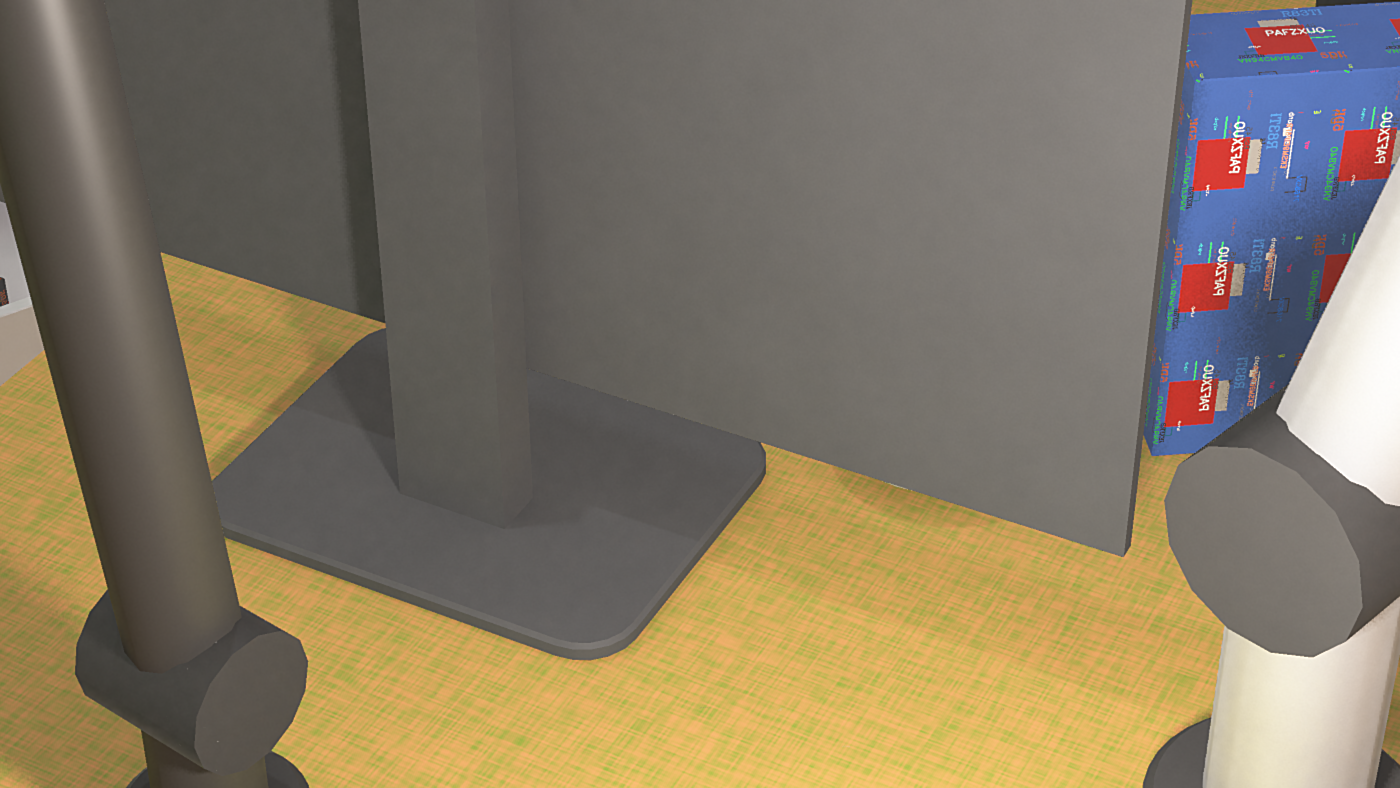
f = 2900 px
> Is the spot at pixel (66, 377) farther from the camera than the spot at pixel (150, 79), or is it the other way around?
the spot at pixel (150, 79)
> Is the spot at pixel (1153, 444) farther from the camera than the spot at pixel (242, 747), or is it the other way around?
the spot at pixel (1153, 444)
> Tell me if the monitor near (668, 264) is nearer to the camera than 2 feet. Return a boolean.
false
> Please report the distance between the lens and the spot at pixel (253, 219).
roughly 4.3 feet
> What depth would a depth sensor at the camera report for the spot at pixel (374, 297)?
roughly 4.2 feet
> Would you say the spot at pixel (726, 304) sits under 9.5 feet away from the camera? Return a boolean.
true
> What distance is there between the monitor near (668, 264) and the spot at pixel (726, 304)?
roughly 0.1 feet
